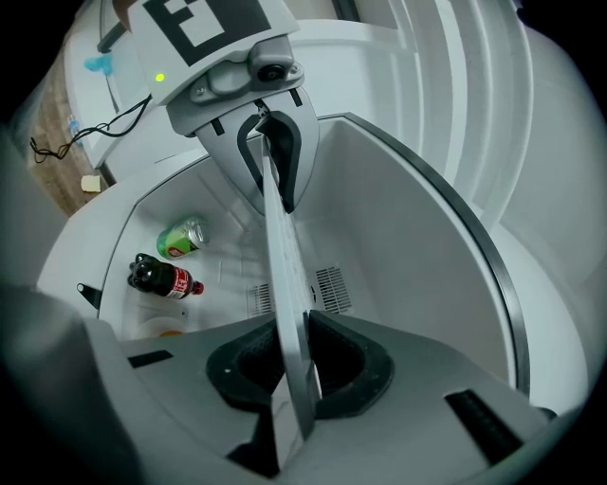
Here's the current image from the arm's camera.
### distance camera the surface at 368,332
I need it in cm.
6.4 centimeters.

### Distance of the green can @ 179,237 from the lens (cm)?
20.7 centimeters.

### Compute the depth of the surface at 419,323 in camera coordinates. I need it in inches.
5.0 inches.

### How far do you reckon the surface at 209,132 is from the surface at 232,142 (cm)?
1.9 centimeters.

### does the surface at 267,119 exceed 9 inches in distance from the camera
No.

